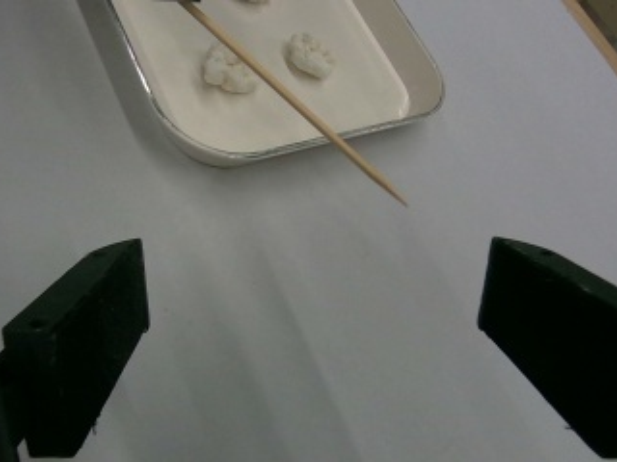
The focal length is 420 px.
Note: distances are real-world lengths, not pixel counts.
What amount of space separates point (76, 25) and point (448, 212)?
0.184 m

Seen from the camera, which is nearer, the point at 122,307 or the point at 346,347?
the point at 122,307

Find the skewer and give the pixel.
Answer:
(297, 104)

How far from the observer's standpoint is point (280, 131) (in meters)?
0.179

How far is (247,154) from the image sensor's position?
5.83 inches

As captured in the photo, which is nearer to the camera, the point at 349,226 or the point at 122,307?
the point at 122,307

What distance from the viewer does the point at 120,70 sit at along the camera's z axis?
16.0 cm

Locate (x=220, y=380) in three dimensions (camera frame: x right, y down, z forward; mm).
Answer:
(-28, 48, 132)

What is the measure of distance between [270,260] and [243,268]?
1.1 centimetres

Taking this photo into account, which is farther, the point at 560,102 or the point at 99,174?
the point at 560,102

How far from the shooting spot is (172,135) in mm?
143

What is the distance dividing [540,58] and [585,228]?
0.452 feet

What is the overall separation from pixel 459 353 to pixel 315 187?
0.092 m

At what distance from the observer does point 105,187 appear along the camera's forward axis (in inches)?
5.50

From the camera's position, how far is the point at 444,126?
23.6cm

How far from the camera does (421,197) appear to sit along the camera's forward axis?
0.206 meters

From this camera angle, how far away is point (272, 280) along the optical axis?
15.4cm

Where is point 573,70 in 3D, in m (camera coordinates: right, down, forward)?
(0.200, -0.122, 0.333)
